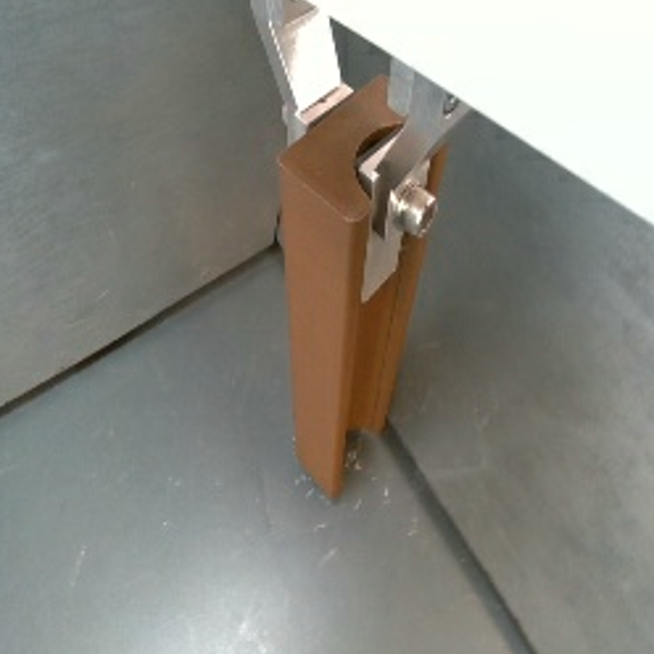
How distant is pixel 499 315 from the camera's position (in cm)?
21.8

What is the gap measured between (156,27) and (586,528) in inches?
12.64

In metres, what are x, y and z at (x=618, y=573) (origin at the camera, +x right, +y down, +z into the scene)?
(0.128, 0.081, 0.181)

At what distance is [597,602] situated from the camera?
0.184m

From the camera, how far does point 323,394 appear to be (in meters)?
0.185

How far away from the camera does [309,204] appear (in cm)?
13.1

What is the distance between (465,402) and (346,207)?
0.134 meters

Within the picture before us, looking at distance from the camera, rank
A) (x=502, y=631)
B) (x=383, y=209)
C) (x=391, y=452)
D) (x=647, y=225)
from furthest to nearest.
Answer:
(x=391, y=452)
(x=502, y=631)
(x=647, y=225)
(x=383, y=209)

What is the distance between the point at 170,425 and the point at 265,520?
76mm

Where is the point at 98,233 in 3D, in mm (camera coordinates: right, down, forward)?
(-146, -45, 260)

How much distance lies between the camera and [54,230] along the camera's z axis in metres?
0.249

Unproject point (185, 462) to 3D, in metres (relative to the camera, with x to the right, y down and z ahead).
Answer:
(-0.084, 0.061, 0.244)

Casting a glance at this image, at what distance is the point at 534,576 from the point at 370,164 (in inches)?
6.69

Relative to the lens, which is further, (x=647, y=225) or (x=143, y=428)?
(x=143, y=428)

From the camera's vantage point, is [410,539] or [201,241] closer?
[410,539]

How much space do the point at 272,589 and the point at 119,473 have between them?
105 millimetres

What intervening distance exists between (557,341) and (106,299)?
0.265 metres

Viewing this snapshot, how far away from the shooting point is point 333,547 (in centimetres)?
22.5

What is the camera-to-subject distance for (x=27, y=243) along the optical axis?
9.60 inches

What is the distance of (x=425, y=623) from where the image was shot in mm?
210

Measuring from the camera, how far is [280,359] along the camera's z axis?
27.7cm

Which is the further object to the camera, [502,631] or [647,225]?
[502,631]

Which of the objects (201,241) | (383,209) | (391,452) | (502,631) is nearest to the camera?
(383,209)
